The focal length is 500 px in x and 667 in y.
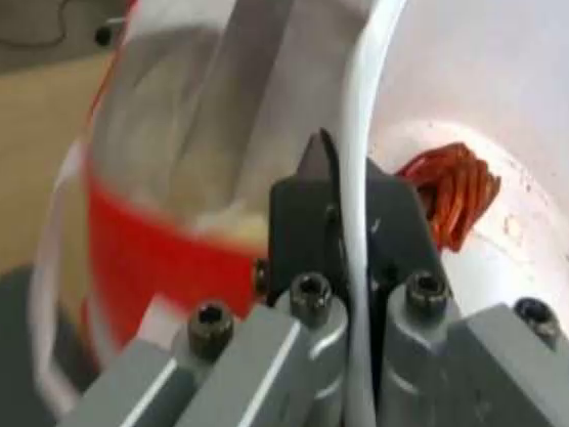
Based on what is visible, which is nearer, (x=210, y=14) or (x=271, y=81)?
(x=210, y=14)

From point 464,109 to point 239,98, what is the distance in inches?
12.27

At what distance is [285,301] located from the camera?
10.2 cm

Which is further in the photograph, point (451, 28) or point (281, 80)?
point (281, 80)

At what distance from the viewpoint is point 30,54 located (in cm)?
208.9

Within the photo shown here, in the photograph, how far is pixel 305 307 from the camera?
0.321 ft

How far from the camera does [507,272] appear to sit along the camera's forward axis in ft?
0.71

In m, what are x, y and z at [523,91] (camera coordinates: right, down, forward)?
(0.106, -0.041, 0.217)

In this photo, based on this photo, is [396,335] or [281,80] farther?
[281,80]

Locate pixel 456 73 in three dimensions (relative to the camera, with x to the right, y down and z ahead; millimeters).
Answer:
(74, -45, 211)

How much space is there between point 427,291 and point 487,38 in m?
0.14

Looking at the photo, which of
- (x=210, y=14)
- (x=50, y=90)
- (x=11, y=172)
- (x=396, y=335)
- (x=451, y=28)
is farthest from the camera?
(x=50, y=90)

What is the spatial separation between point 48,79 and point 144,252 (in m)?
0.58

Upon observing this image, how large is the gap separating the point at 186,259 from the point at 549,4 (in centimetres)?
17.6

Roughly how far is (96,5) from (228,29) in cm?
235.5

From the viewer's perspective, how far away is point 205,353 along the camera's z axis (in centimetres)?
9.6

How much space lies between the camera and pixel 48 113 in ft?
2.25

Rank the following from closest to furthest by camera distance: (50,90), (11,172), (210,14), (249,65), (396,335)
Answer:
(396,335) < (210,14) < (249,65) < (11,172) < (50,90)

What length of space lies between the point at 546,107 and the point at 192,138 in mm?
334

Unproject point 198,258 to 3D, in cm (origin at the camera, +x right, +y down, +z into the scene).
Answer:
(-4.0, 1.5, 23.4)

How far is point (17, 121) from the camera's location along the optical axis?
0.66m

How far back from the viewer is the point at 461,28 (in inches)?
7.79

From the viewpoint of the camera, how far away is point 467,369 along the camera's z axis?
8.6 centimetres
